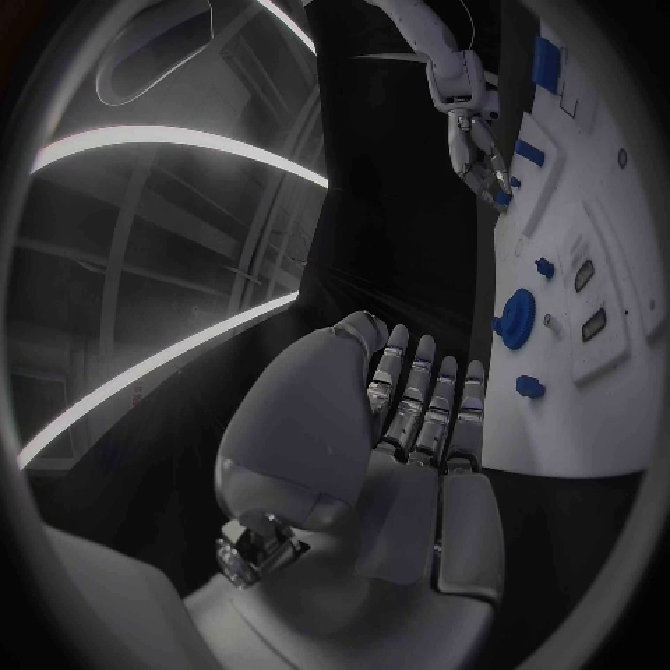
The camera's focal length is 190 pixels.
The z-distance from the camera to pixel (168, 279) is 146.8 cm.
